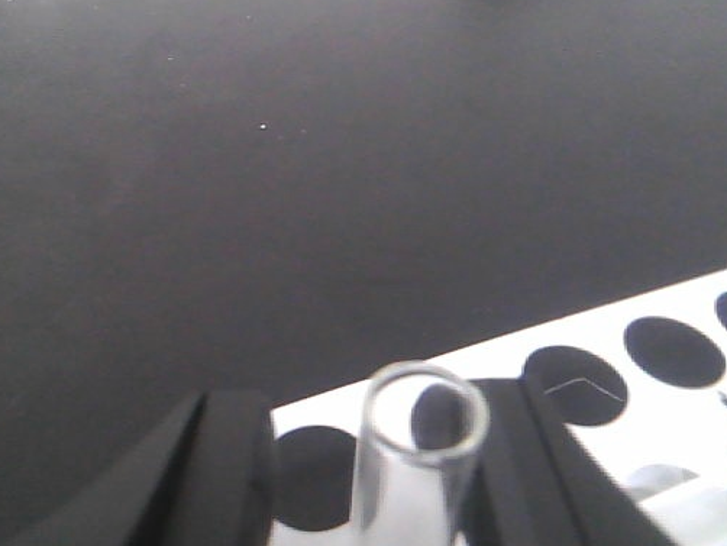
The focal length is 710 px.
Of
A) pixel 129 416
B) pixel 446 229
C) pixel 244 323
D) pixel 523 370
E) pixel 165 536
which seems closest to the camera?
pixel 165 536

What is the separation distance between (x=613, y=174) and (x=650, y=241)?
0.193 ft

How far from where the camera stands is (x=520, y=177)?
0.395 meters

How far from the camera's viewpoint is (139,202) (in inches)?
14.24

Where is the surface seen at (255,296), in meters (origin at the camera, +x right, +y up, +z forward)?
(-0.047, -0.010, 0.315)

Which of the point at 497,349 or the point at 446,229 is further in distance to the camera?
the point at 446,229

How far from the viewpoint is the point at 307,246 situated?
342 millimetres

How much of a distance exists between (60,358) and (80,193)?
0.112 meters

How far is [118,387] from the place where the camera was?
275 millimetres

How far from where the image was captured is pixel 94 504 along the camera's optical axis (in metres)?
0.083

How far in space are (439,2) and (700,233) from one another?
0.312 meters

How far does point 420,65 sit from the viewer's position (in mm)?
490

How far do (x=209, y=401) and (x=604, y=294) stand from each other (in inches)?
10.05

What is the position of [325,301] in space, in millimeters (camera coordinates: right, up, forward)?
(-17, -13, 314)

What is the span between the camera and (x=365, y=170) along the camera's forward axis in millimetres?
393

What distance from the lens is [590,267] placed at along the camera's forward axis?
1.117ft

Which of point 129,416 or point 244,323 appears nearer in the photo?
point 129,416

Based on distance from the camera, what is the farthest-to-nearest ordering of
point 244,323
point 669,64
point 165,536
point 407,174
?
point 669,64 → point 407,174 → point 244,323 → point 165,536

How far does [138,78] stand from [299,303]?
0.758ft

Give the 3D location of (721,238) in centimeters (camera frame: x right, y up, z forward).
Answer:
(18.0, 1.8, 36.2)

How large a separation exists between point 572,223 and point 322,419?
245mm

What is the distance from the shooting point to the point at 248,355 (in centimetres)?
29.0

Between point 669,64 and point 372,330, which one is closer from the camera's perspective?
point 372,330
